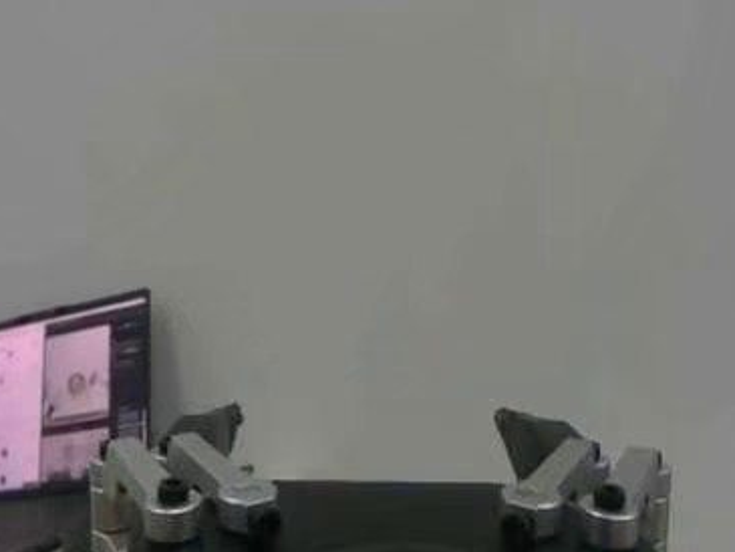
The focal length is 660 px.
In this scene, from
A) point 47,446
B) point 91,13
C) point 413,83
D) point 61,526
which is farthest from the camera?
point 91,13

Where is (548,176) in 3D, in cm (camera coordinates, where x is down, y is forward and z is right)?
(-10.7, 71.6, 19.4)

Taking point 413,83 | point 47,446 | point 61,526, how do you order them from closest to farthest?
point 61,526 → point 413,83 → point 47,446

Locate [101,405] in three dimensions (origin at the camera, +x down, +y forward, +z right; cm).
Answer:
(16.6, 84.0, -34.1)

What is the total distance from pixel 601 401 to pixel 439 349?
17.6cm

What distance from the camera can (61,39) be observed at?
0.951 metres

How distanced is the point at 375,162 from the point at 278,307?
0.697 ft

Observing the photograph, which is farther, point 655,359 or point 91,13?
point 91,13

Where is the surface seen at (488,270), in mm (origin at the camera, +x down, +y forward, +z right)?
(-6, 734, 132)

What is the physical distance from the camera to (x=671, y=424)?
668mm

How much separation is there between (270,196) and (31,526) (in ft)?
1.493

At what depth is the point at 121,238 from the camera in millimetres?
901

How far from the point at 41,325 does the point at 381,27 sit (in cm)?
60.7

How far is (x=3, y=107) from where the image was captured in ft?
3.223

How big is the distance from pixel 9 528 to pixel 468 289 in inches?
22.13

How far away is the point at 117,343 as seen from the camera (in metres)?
0.850

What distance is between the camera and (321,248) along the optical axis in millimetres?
801

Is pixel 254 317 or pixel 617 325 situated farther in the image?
pixel 254 317

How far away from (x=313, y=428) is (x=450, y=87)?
42.9 centimetres

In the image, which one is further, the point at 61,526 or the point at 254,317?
the point at 254,317

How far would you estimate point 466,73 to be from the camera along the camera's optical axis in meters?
0.752

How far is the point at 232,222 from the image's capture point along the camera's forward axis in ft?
2.769

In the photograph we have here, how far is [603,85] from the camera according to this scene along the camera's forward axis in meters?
0.701
